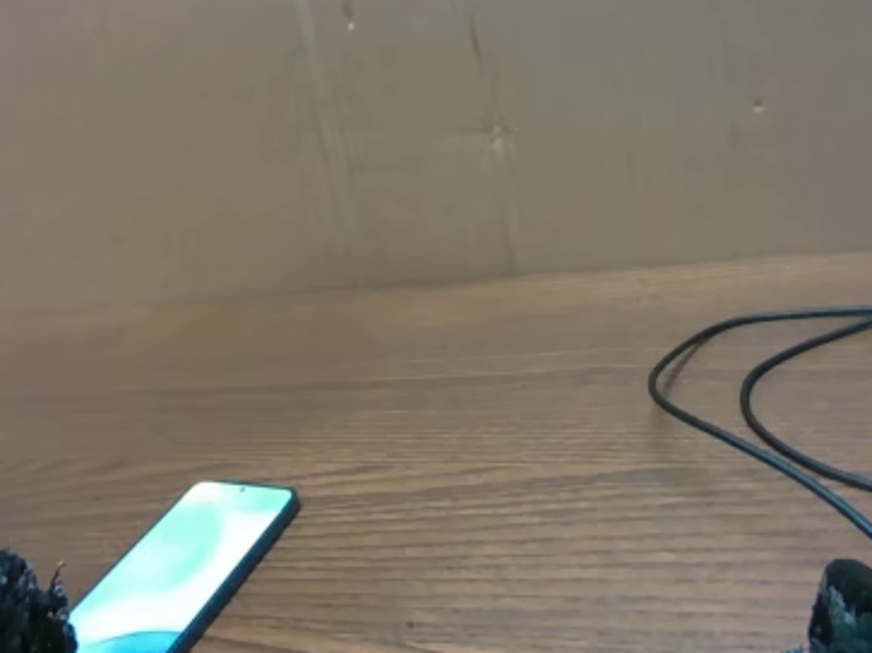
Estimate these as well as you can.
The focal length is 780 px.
Query: Would the phone remain out ahead of the end effector after it moves 15 inches forward? (Y/N)
Result: N
Query: From the wrist camera, does the phone show up left or right of the gripper? Reply in plain English.
Result: Measured against the claw, the phone lies left.
